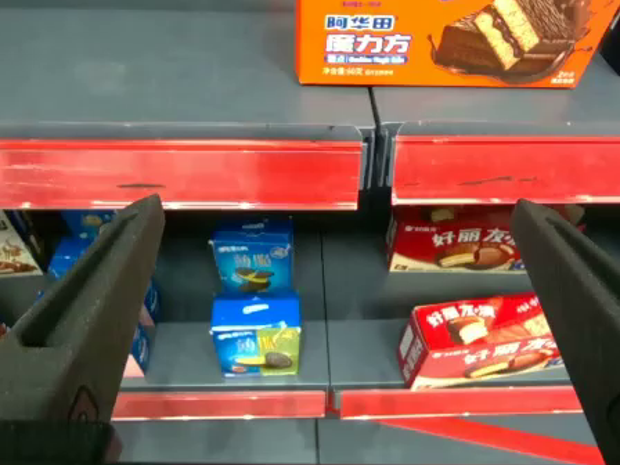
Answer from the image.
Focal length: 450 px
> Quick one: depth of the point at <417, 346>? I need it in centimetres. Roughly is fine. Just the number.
53
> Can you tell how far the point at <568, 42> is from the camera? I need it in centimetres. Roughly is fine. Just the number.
26
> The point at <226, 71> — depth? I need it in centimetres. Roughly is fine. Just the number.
29
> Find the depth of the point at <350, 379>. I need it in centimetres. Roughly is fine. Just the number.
58
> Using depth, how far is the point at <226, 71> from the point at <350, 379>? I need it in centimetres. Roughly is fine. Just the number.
42
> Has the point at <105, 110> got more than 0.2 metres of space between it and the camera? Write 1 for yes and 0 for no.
1
